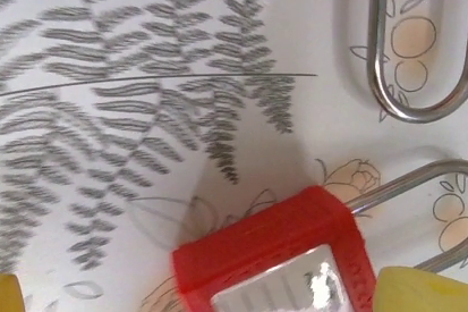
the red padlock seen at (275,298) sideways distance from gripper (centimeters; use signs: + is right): +1.8
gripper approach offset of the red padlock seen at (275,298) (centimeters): 0.7
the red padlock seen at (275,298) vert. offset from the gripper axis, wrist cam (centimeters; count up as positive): -0.9
